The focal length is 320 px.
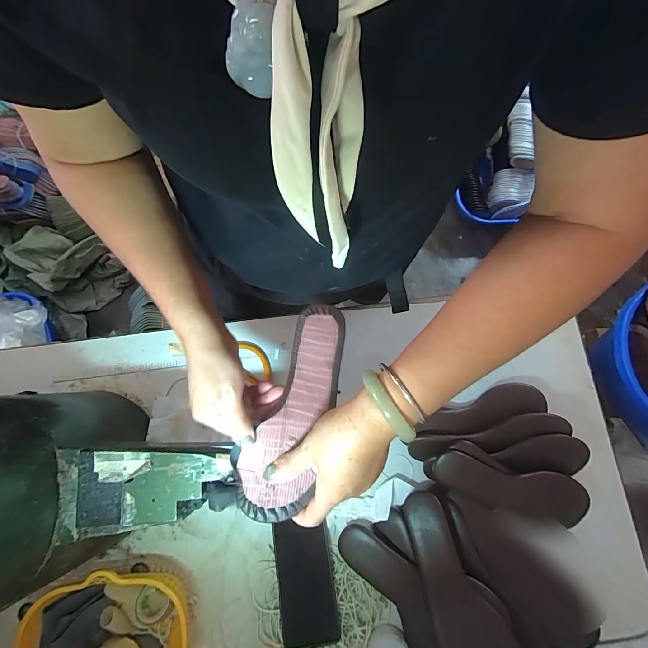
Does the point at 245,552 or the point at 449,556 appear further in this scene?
the point at 245,552

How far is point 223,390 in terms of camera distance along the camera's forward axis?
0.302 meters

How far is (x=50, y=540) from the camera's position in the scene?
0.315m

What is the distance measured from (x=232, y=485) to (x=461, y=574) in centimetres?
32.7

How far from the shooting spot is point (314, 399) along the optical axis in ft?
1.119

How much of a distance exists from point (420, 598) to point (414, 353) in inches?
14.73

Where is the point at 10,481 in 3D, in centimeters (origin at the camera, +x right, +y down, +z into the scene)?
(-27.2, 13.6, 28.1)

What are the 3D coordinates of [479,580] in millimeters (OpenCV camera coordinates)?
(201, 332, 419)

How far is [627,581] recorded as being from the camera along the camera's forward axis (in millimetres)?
442

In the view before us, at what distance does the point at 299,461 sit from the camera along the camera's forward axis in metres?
0.300

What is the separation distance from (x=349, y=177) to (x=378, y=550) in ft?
1.588

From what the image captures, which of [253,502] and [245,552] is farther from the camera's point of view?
[245,552]

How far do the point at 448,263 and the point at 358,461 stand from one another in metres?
1.282

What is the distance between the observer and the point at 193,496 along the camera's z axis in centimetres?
32.4

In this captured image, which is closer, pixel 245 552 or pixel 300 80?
pixel 300 80

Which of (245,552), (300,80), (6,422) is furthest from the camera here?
(245,552)

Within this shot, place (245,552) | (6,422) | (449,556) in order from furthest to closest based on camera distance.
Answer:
(245,552)
(449,556)
(6,422)

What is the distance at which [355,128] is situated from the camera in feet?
0.539

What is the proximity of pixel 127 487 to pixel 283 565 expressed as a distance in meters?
0.259

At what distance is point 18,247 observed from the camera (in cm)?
126.5

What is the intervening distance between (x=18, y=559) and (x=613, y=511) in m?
0.713

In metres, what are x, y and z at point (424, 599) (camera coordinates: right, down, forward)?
(0.131, 0.361, 0.424)

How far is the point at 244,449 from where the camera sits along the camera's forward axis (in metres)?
0.322
